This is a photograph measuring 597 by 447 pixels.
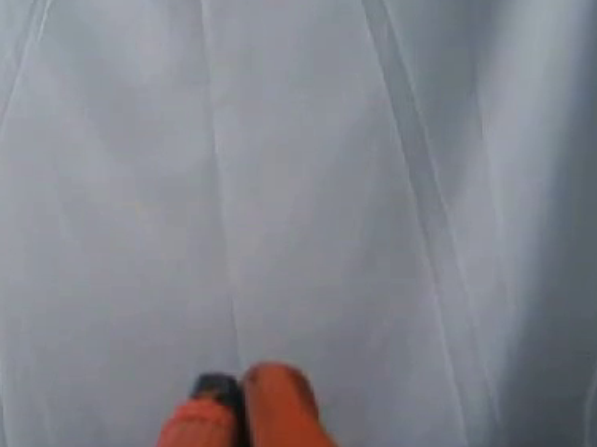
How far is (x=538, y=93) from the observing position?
0.776 metres

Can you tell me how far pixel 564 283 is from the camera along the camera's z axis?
2.639 feet

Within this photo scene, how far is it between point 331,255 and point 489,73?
0.230 meters

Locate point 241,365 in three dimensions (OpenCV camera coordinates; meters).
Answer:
(-0.058, 0.144, 0.793)

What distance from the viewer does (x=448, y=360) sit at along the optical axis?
80.8 centimetres

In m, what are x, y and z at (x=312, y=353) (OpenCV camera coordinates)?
(0.014, 0.132, 0.797)

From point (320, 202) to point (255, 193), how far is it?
65 mm

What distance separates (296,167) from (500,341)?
269mm

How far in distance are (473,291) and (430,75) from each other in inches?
8.59

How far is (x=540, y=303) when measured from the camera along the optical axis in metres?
0.806

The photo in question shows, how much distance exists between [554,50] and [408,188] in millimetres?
187

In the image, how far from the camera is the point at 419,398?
0.811m

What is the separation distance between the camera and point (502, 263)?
0.798 metres

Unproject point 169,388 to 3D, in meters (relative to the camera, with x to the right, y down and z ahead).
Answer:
(-0.131, 0.169, 0.792)

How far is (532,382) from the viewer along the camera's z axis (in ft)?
2.680

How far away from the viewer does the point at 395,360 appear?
0.804 m

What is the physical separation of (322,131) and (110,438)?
37.9 centimetres

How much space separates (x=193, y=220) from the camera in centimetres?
77.2
